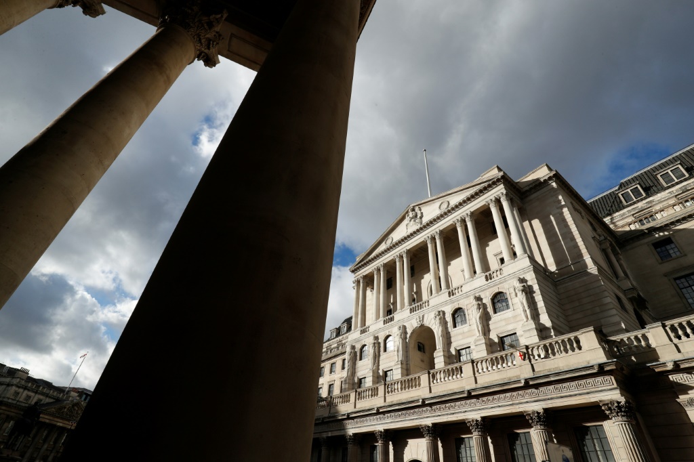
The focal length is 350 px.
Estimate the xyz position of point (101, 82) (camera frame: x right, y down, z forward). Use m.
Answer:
(-4.91, -2.97, 6.98)

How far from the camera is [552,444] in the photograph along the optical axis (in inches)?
459

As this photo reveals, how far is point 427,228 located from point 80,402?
70925mm

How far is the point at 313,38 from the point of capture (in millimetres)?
4172

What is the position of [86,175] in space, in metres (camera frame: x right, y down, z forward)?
(-4.34, -0.93, 5.80)

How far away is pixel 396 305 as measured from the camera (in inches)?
1538

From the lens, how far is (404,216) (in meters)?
42.2

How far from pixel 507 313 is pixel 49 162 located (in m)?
27.2

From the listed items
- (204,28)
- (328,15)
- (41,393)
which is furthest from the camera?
(41,393)

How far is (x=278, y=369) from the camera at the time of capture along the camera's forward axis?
6.65 feet

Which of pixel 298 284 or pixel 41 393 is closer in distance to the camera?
pixel 298 284

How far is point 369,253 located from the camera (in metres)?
45.2

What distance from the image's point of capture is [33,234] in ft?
16.0

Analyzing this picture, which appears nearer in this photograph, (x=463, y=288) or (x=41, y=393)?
(x=463, y=288)

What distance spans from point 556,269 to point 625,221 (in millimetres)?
17820

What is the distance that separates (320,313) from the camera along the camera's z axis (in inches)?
104

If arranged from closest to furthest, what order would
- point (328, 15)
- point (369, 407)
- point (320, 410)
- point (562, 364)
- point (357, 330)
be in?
point (328, 15)
point (562, 364)
point (369, 407)
point (320, 410)
point (357, 330)

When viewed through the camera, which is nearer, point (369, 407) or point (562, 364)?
point (562, 364)

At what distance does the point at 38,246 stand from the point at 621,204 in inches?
2084

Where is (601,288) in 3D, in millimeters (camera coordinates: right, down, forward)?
(17964, 4090, 24578)

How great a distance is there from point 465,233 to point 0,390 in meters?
72.3

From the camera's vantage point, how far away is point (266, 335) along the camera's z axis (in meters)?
2.09

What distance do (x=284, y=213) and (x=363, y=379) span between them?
35.0m
